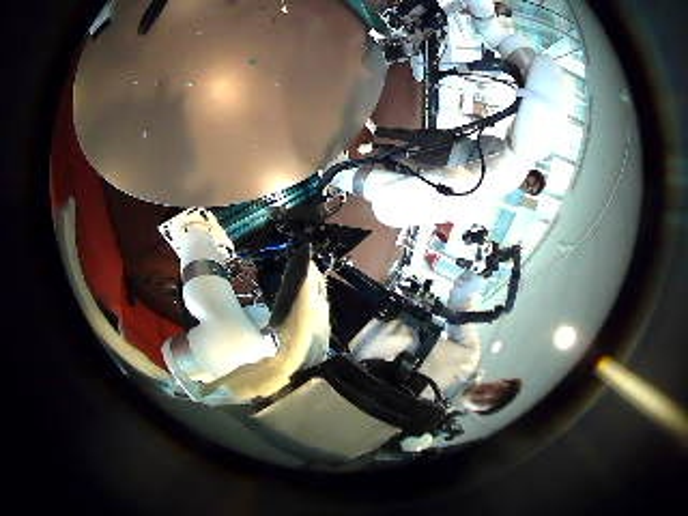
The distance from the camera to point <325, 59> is 33.1 cm.
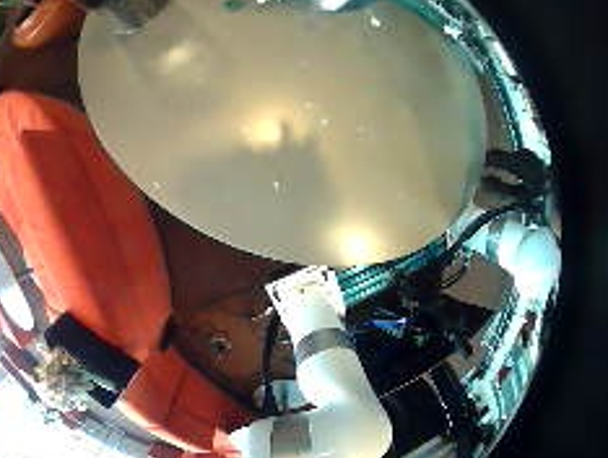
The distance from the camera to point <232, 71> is 21.3 cm.
